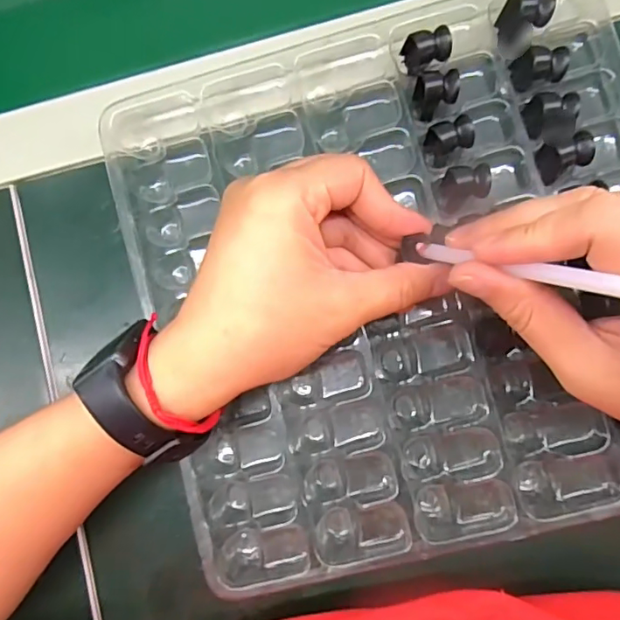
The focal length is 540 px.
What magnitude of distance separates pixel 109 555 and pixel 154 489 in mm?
42

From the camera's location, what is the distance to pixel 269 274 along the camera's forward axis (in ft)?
0.646

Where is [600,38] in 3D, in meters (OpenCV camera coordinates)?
(0.135, -0.126, 0.249)

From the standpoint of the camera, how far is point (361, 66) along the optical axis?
27.4 cm

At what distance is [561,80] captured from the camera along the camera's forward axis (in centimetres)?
25.3

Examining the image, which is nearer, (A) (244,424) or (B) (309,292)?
(B) (309,292)

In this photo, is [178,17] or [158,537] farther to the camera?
[178,17]

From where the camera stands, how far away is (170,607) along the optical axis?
288mm

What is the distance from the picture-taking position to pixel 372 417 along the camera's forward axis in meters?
0.265

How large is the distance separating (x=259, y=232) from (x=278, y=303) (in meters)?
0.027

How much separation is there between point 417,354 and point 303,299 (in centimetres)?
8.8

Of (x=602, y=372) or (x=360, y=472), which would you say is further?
(x=360, y=472)

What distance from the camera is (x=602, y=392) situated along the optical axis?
0.189m

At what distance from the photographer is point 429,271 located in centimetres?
22.3

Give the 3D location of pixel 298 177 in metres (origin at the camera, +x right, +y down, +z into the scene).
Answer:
(-0.004, -0.049, 0.198)

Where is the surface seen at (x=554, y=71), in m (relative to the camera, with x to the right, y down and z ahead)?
(0.116, -0.113, 0.253)

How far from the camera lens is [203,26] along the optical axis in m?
0.570

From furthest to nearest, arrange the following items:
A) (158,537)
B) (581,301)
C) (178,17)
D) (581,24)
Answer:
(178,17) > (158,537) > (581,24) > (581,301)

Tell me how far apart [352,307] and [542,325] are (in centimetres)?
6.8

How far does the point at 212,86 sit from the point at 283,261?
141 mm

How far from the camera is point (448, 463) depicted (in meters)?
0.263

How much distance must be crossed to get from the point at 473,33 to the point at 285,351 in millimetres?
188

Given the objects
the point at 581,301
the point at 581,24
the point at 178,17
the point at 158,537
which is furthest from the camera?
the point at 178,17
